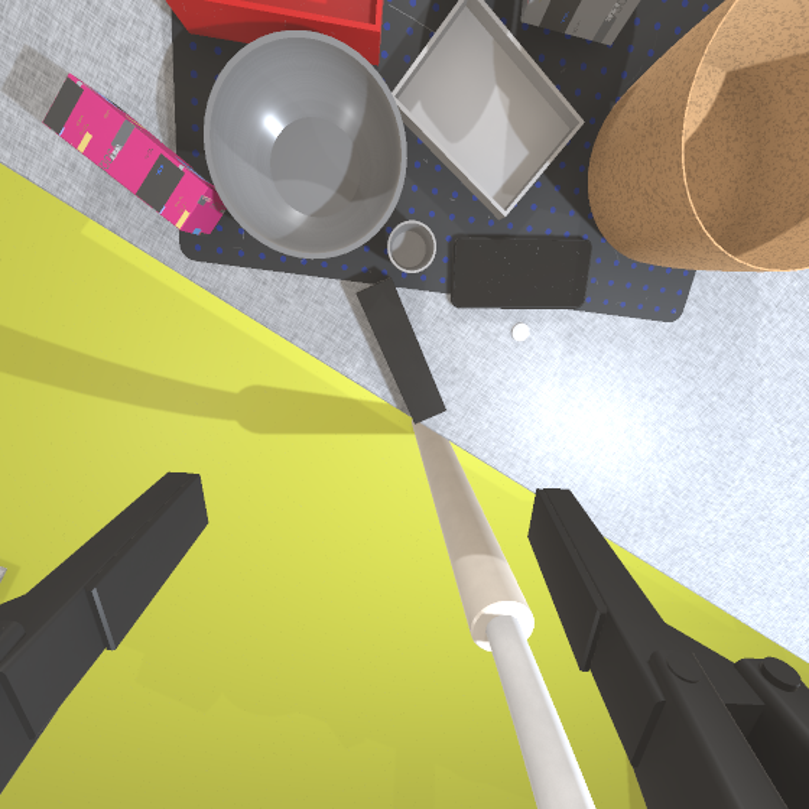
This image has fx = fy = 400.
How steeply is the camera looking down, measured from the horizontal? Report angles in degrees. approximately 72 degrees
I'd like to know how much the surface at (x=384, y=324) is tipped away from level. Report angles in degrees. approximately 0 degrees
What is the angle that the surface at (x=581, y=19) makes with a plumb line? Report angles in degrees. approximately 23 degrees
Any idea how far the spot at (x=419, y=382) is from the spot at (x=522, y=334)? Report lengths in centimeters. approximately 12.8 centimeters
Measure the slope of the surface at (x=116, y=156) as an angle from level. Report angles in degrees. approximately 0 degrees
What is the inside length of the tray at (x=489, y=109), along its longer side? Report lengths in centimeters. approximately 14.1 centimeters
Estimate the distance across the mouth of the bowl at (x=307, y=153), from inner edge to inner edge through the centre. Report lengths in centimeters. approximately 15.5 centimeters
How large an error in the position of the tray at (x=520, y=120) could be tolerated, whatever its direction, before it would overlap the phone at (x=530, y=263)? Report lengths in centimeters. approximately 1.7 centimeters
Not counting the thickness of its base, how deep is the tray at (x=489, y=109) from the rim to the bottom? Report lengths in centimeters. approximately 1.8 centimeters
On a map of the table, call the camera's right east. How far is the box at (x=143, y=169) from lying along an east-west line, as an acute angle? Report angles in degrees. approximately 40 degrees
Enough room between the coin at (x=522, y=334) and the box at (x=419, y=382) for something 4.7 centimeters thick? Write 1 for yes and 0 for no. 1
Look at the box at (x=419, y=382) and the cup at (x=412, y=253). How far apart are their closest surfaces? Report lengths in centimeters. approximately 1.0 centimeters
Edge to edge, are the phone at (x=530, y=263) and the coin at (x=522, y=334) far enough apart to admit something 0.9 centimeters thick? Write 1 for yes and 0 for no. 1
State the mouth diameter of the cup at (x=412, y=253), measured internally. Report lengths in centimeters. approximately 4.2 centimeters
